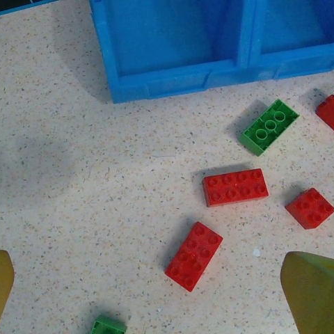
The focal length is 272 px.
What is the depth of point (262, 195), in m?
0.288
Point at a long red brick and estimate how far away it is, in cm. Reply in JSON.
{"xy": [195, 255], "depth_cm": 27.4}
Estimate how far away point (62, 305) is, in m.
0.284
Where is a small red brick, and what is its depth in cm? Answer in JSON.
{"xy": [310, 207], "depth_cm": 28.2}
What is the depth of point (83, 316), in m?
0.280
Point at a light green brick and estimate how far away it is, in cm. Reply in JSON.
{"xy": [270, 125], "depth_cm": 31.4}
